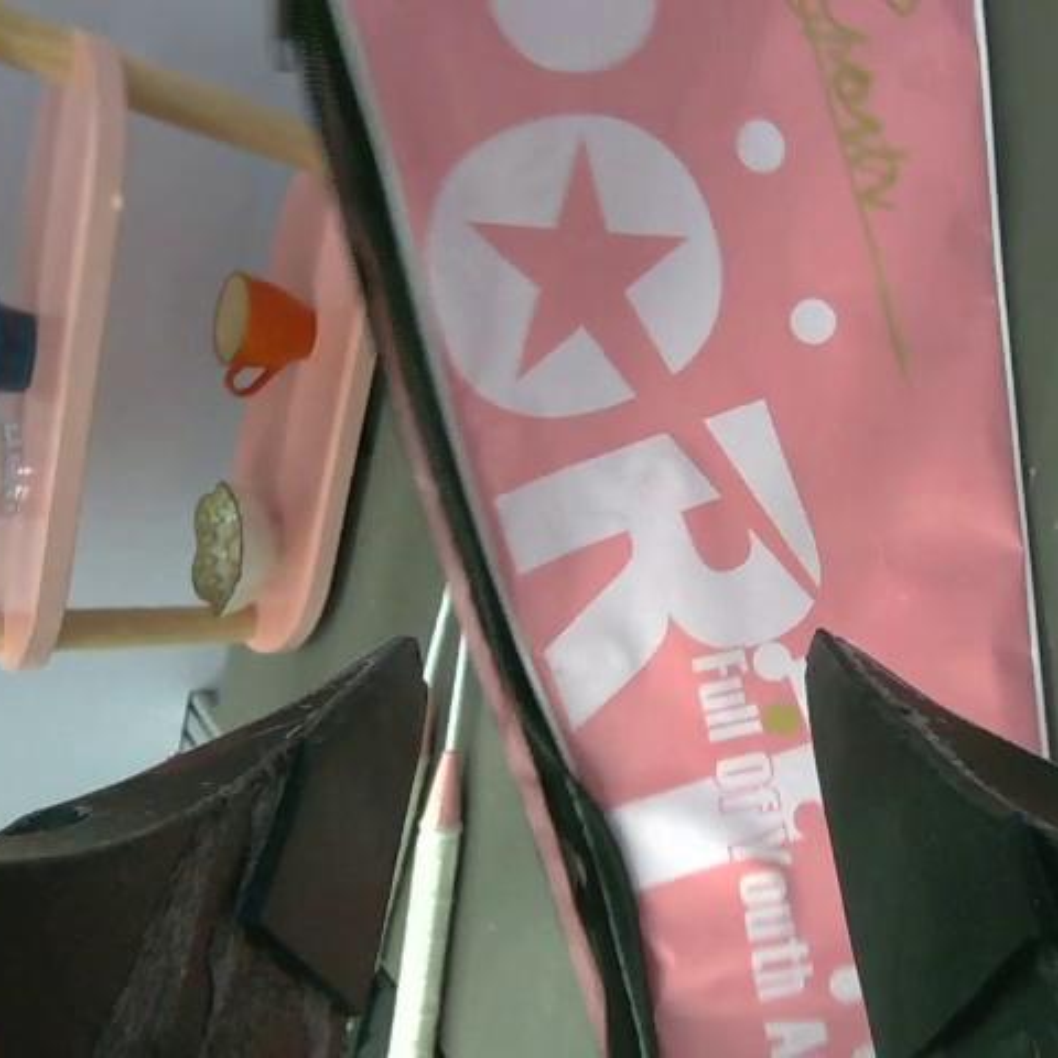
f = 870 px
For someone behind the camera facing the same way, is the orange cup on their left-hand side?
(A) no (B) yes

(B) yes

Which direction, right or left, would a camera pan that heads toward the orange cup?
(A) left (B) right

(A) left

